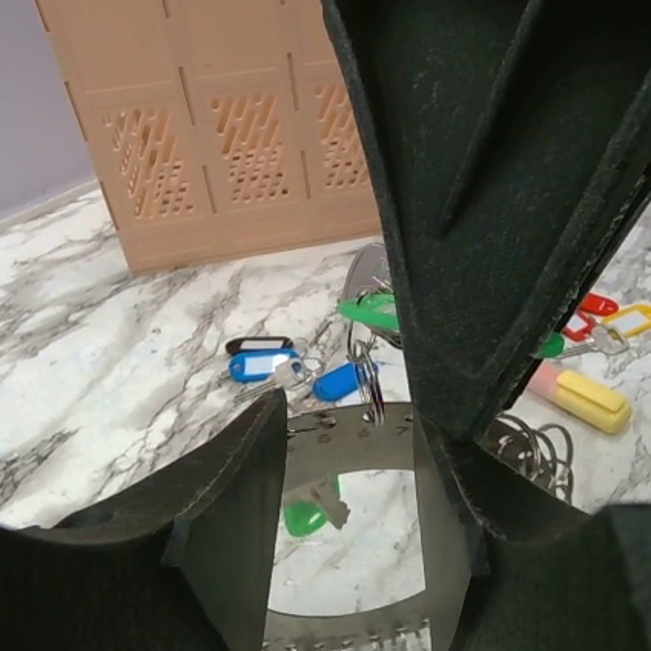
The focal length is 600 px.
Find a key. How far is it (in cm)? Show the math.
Location: (290, 375)
Edge pixels: (234, 396), (306, 368)
Apparent size = √((306 − 234)² + (396 − 368)²) = 77 px
True size ≈ 5.1 cm
Distance = focal length × true size ÷ apparent size = 600 × 5.1 ÷ 77 = 39.7 cm
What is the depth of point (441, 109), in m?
0.105
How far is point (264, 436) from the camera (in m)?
0.118
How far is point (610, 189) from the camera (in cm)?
8.8
